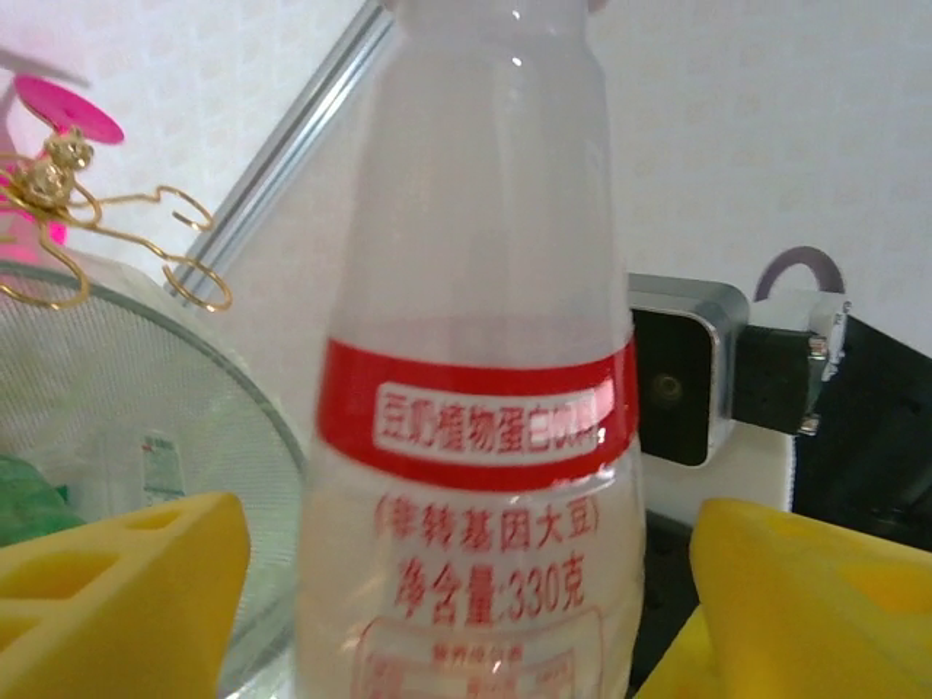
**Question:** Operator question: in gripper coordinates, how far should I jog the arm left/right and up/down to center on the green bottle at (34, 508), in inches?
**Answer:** Shift 9.2 inches left and 6.0 inches down.

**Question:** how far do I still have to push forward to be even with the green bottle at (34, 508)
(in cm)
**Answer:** 14.8 centimeters.

